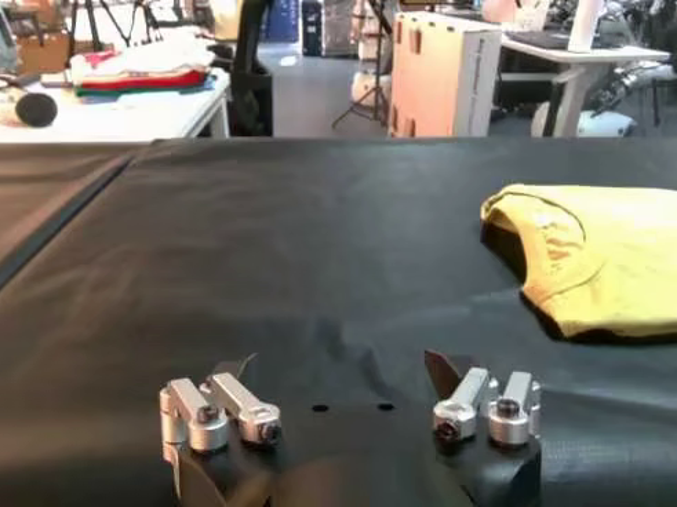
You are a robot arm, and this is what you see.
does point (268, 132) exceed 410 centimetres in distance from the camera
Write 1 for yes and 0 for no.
0
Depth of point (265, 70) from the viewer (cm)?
201.5 centimetres
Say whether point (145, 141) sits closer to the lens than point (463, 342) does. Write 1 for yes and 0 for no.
0
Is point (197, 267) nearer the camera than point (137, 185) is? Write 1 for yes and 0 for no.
1
